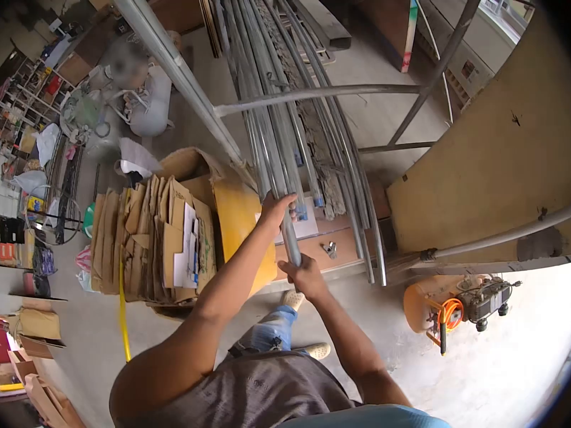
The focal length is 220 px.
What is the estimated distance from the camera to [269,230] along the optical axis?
0.500 m

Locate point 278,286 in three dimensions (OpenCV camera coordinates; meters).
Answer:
(-0.040, 0.434, 1.263)

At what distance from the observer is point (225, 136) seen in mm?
571

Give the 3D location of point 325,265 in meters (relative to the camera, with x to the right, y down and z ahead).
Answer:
(0.223, 0.286, 1.191)

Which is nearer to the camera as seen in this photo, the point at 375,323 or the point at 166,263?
the point at 166,263

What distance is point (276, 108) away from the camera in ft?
2.598

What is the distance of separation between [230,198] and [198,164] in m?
0.228

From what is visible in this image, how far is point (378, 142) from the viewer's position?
1.581m

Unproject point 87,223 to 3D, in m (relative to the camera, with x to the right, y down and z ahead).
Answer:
(-1.402, 0.069, 1.080)

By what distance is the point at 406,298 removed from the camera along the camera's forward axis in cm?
113.7

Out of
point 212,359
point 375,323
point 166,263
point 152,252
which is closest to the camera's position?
point 212,359

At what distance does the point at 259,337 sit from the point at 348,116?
1.454m

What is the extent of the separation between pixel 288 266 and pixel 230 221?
411 mm

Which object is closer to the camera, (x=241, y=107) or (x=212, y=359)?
(x=212, y=359)

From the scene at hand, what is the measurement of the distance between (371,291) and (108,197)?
146.3cm

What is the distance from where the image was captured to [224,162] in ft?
2.946

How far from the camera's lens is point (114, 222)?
554mm

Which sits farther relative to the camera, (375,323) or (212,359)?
(375,323)

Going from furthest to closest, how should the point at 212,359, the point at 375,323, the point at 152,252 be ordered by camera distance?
the point at 375,323, the point at 152,252, the point at 212,359

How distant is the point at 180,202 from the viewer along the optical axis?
56.5cm

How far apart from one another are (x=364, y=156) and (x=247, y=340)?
1174mm

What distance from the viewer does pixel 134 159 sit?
0.574m

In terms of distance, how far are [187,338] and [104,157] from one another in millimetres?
1875
